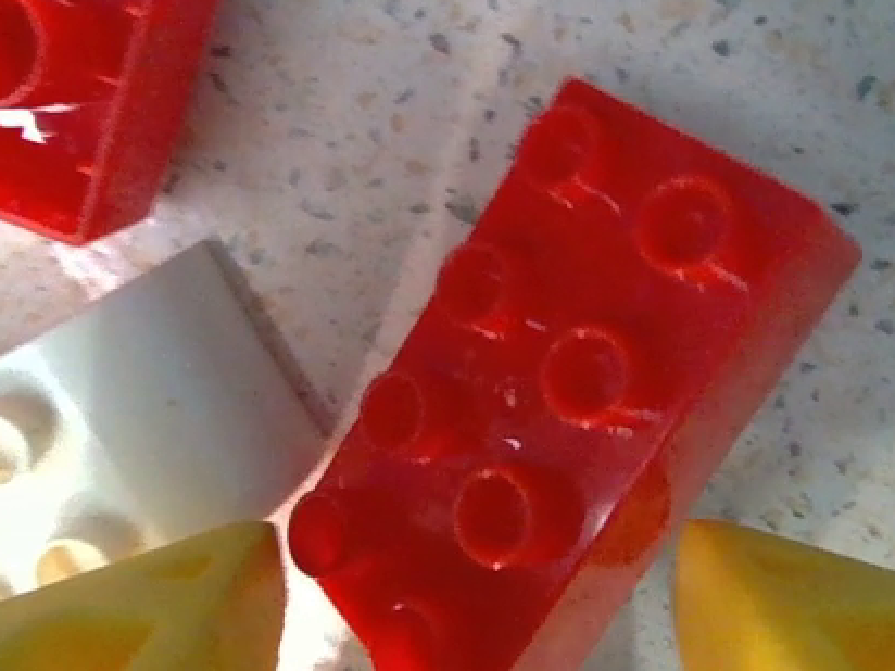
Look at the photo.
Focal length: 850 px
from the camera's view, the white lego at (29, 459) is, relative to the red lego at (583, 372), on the left.
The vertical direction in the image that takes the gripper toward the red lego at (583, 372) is up.
